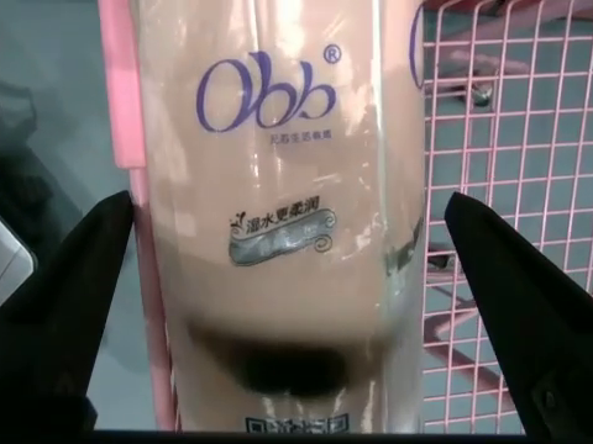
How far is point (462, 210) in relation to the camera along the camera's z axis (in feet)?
0.411

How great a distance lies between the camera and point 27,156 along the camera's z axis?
68.5 cm

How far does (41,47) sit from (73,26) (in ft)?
0.217

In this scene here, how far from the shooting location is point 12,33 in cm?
64.3

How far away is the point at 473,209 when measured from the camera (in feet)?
0.401

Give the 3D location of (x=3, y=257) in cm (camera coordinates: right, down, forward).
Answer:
(-40.6, 4.9, 52.2)

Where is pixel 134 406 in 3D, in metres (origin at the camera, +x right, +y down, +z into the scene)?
(-0.361, 0.411, 0.865)

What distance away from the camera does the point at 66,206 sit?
28.37 inches

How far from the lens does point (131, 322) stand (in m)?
0.804

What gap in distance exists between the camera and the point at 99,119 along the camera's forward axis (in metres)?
0.697

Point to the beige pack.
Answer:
[271,271]

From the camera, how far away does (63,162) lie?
2.298 ft

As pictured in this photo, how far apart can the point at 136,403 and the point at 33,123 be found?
2.031 ft
